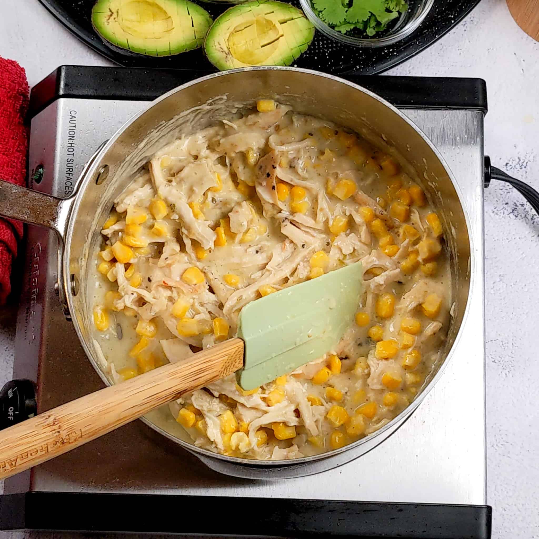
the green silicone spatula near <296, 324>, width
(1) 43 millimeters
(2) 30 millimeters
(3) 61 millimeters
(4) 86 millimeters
(1) 43 millimeters
